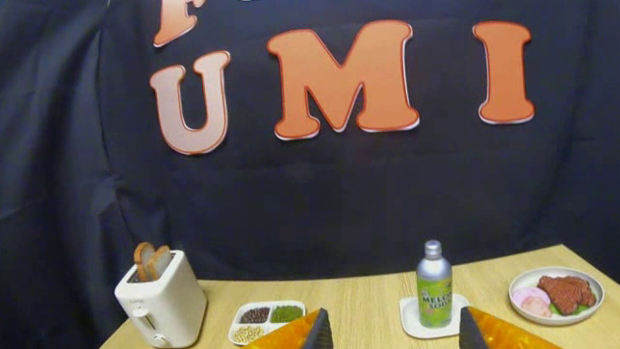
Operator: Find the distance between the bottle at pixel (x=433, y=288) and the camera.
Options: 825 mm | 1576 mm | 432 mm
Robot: 432 mm
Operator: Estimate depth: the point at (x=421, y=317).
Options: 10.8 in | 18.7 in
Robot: 18.7 in
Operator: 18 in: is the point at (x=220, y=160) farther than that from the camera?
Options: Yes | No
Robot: Yes
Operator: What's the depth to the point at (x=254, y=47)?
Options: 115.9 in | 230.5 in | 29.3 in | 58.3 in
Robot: 29.3 in
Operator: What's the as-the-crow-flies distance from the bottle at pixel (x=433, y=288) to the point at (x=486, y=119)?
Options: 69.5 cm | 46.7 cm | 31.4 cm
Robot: 46.7 cm
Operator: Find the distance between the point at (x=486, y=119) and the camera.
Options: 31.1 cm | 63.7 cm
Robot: 63.7 cm
